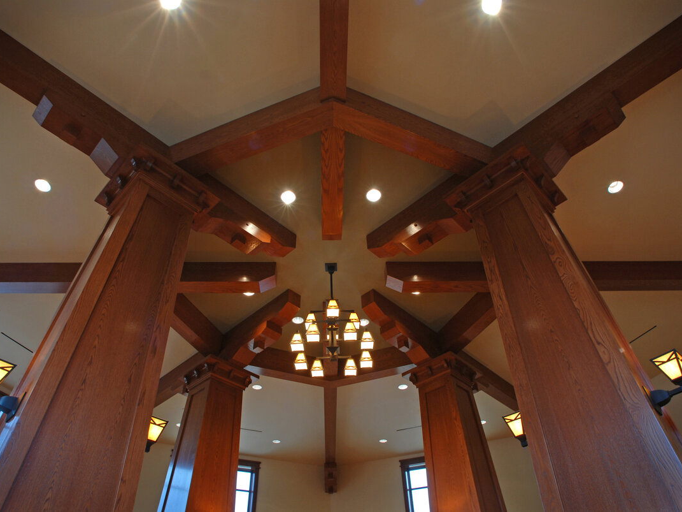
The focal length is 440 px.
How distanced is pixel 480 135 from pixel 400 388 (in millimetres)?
5284

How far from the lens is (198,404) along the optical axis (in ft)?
20.0

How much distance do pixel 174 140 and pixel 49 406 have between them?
2.65 m

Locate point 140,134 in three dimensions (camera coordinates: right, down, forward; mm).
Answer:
(-1835, -1106, 4020)

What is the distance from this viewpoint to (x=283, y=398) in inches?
330

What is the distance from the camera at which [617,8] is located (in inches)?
135

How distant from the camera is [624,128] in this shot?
13.9ft

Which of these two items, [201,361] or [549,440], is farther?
[201,361]

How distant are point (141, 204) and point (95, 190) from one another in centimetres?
151

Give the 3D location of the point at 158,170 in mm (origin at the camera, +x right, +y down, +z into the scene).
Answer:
(-1573, -734, 3786)

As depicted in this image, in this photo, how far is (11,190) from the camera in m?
4.54

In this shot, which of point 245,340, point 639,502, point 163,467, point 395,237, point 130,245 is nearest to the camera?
point 639,502

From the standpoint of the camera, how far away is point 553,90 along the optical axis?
396cm

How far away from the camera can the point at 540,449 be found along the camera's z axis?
106 inches

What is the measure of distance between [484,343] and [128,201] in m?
5.54

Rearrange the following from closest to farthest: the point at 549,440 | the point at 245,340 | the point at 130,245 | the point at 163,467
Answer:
the point at 549,440, the point at 130,245, the point at 245,340, the point at 163,467

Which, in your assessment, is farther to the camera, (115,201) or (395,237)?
(395,237)

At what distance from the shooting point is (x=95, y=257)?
3242 mm

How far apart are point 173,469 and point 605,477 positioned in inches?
200

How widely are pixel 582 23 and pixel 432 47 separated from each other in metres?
1.16

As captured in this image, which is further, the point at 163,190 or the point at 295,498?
the point at 295,498

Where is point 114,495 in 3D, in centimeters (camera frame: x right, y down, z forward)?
(-126, 133, 244)

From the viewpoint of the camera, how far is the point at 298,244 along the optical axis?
5.63 meters
